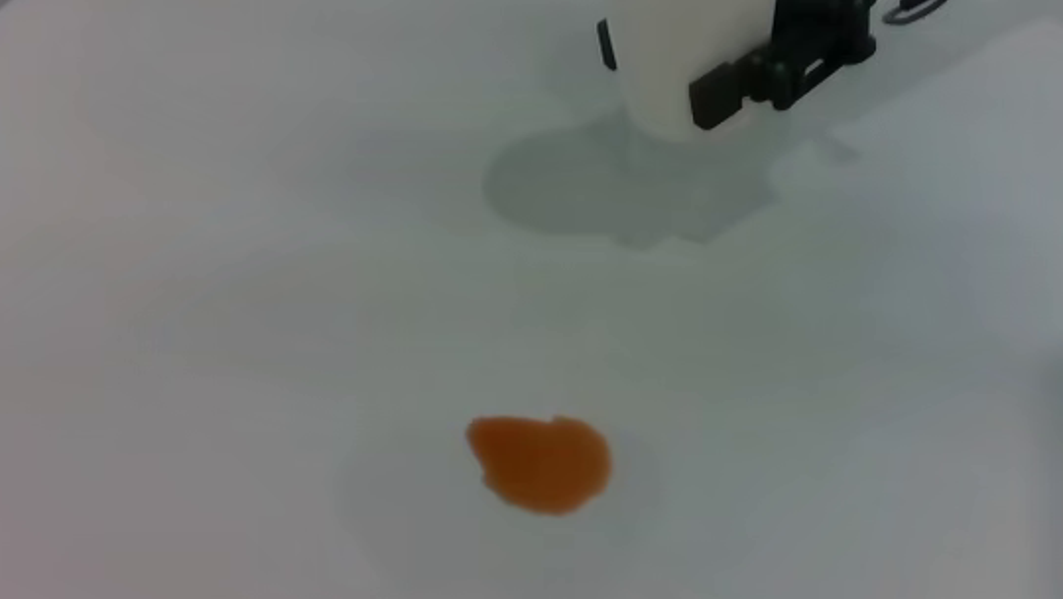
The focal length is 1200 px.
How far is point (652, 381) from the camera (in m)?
0.441
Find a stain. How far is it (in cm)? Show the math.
Location: (544, 467)
Opposite edges: (483, 466), (611, 466)
Size in pixels = 611 - 483 = 128 px
Physical size ≈ 4.4 cm
Distance from the camera = focal length * physical size / size in pixels = 1200 * 4.4 / 128 = 41.2 cm
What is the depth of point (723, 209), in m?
0.517
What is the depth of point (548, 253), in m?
0.489
